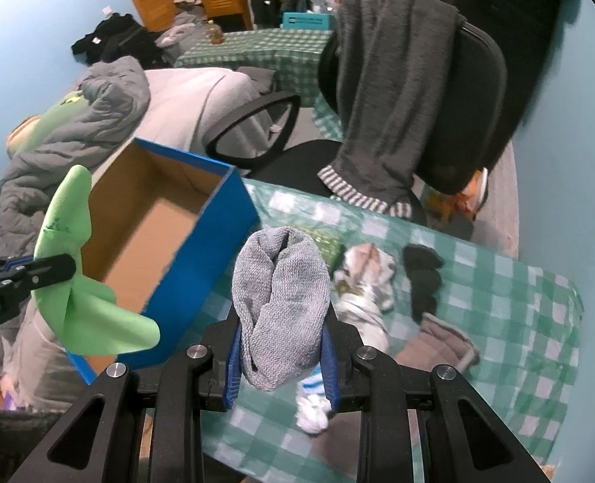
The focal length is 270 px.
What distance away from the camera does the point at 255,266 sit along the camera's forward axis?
10.9cm

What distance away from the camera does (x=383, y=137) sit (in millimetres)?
561

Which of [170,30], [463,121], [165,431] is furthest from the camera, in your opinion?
[170,30]

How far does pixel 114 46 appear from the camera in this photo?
1.138 metres

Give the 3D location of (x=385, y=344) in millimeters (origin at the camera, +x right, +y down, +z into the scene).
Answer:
(94, 109, 260)

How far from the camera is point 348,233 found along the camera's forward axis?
0.361 meters

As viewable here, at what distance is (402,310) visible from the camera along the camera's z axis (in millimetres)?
308

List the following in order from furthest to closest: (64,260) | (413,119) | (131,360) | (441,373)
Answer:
(413,119) → (131,360) → (64,260) → (441,373)

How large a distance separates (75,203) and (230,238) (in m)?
0.215

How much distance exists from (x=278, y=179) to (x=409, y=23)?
50.1cm

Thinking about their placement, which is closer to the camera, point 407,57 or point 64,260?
point 64,260

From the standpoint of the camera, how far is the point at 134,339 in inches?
6.84

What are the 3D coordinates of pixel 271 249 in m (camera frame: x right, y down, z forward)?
(-0.011, 0.003, 0.116)

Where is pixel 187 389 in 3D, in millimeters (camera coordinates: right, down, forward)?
(-28, 39, 59)

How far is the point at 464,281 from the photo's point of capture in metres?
0.310

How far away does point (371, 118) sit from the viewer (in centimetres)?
55.7

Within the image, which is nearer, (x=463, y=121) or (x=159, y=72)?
(x=463, y=121)

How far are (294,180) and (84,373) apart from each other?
0.617m

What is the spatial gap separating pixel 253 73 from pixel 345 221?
1376mm

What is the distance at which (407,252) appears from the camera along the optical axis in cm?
31.4

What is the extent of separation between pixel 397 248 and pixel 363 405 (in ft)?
0.994

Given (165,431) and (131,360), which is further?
(131,360)

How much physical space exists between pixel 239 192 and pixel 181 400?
0.937ft
